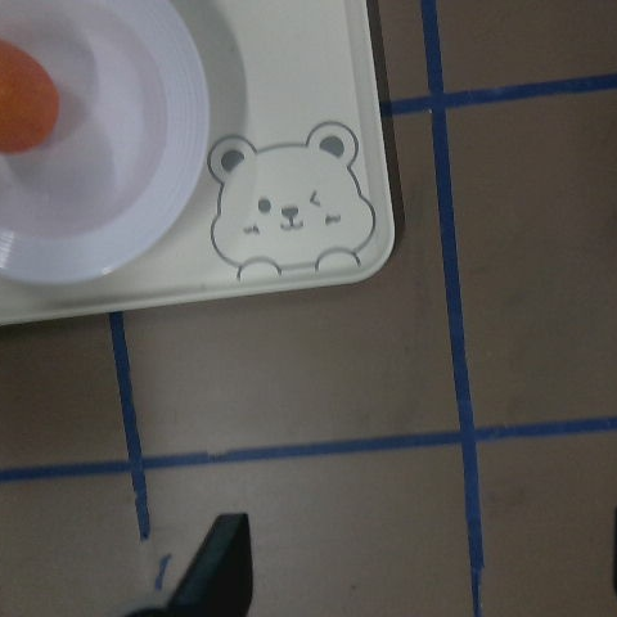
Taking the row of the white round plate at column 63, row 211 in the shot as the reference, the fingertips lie below it.
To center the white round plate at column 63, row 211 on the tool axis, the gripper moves 23.9 cm left and 9.7 cm up.
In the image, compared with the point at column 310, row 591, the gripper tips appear higher.
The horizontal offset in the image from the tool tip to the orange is 23.8 cm left.
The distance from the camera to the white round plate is 42.1 cm.
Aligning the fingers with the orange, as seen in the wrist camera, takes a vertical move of 16.4 cm up.
